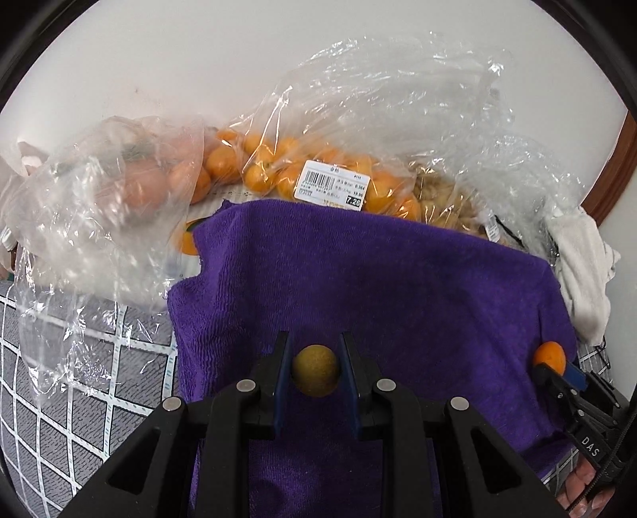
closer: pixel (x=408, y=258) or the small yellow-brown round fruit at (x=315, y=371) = the small yellow-brown round fruit at (x=315, y=371)
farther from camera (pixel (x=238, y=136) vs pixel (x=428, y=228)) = pixel (x=238, y=136)
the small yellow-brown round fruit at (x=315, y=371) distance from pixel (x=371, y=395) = 1.4 in
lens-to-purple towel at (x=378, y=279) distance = 6.5 in
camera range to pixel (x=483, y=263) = 7.1 in
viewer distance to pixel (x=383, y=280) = 6.6 in
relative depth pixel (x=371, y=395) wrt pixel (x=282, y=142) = -4.6 in
